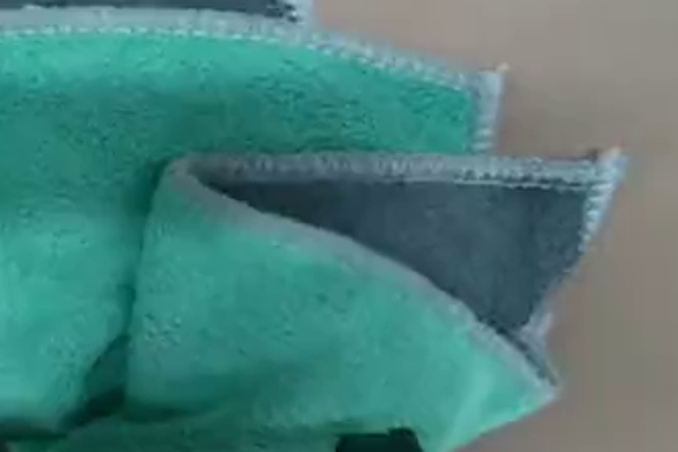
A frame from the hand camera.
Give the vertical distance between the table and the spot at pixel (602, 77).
0.000 m

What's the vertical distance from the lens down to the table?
0.173 m

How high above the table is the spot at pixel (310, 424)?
0.025 m

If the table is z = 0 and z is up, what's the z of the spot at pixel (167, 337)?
0.020 m

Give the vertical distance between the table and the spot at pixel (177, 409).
0.019 m

